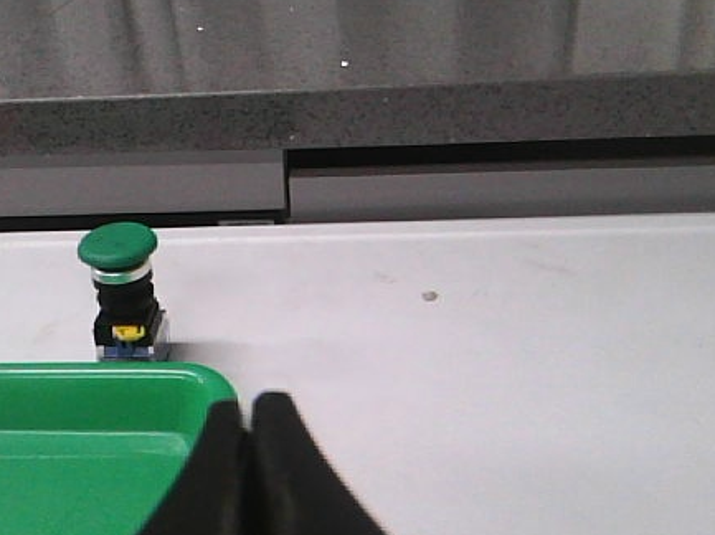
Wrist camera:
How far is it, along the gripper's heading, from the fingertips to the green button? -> Approximately 26.0 centimetres.
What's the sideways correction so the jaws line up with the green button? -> Left: 6.4 centimetres.
